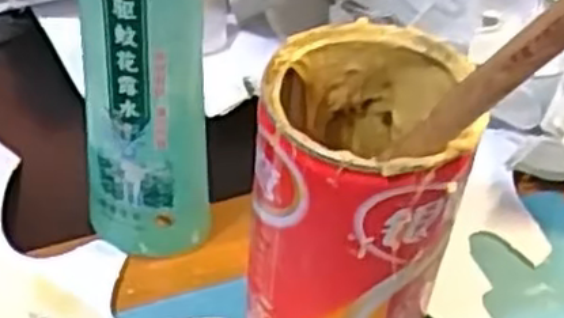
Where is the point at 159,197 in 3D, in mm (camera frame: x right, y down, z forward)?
(-46, 15, 356)

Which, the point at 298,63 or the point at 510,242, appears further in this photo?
the point at 510,242

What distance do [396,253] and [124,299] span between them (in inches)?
5.09

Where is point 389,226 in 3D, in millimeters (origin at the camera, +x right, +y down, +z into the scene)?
(30, 19, 268)

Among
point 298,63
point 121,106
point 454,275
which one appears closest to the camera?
point 298,63

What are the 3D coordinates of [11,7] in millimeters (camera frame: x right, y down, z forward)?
(-133, -75, 460)

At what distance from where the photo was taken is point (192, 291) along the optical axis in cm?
36.6

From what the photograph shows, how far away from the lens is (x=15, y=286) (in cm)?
35.4

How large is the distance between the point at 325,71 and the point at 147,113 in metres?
0.067

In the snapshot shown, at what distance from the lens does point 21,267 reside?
35.7 centimetres

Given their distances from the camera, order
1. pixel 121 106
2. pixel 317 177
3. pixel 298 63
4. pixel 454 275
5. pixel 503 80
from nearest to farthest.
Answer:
pixel 503 80, pixel 317 177, pixel 298 63, pixel 121 106, pixel 454 275

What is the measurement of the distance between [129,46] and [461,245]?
0.536 ft

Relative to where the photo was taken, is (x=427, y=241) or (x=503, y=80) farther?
(x=427, y=241)

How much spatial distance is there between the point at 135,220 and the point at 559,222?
0.180 metres

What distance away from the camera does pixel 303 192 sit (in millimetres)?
268

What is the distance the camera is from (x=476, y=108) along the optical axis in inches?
9.03

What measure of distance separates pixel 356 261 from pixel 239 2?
0.654 ft

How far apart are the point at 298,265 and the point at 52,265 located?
0.117m

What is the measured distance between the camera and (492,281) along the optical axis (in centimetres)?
38.2

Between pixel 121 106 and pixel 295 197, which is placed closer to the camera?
pixel 295 197

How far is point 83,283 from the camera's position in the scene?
0.363m

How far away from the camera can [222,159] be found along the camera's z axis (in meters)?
0.439

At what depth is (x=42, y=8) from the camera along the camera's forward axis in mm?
465
